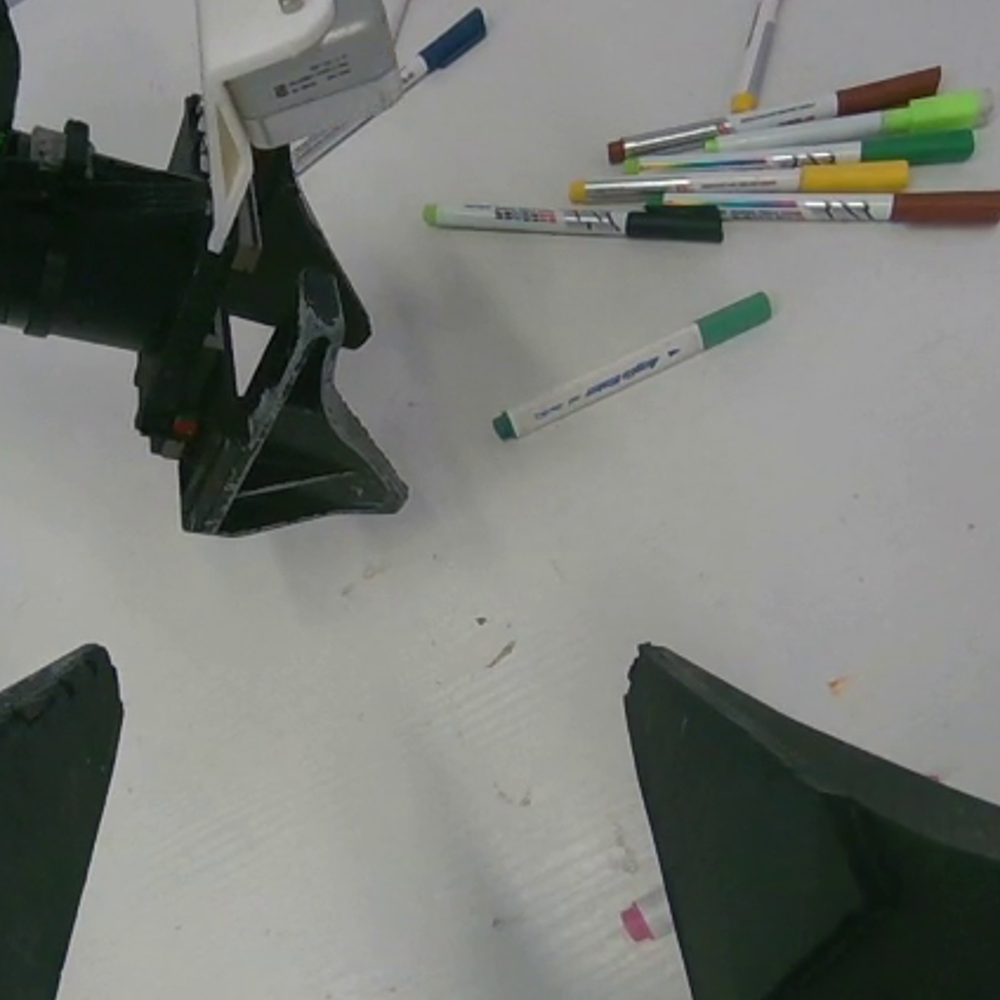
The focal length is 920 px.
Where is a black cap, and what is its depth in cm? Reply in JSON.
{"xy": [659, 222], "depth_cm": 40.4}
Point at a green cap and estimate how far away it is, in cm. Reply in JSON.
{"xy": [739, 317], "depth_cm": 37.7}
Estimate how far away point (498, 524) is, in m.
0.380
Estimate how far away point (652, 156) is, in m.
0.425
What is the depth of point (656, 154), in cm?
42.9
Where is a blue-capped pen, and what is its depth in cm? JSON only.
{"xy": [465, 34], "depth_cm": 48.9}
